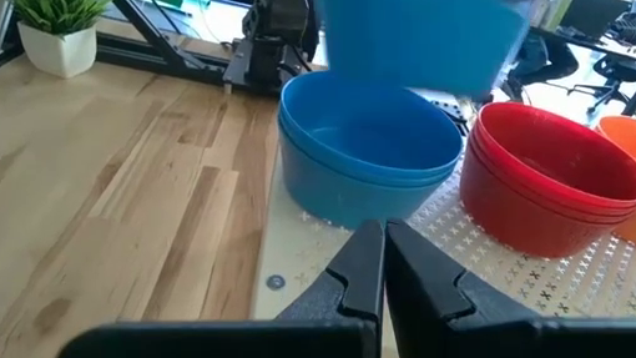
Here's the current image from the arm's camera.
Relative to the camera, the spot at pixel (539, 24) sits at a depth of 209cm.
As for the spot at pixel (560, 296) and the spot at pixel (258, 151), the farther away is the spot at pixel (258, 151).
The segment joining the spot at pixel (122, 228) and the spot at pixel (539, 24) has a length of 236cm.
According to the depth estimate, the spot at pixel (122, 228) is 41cm from the camera.
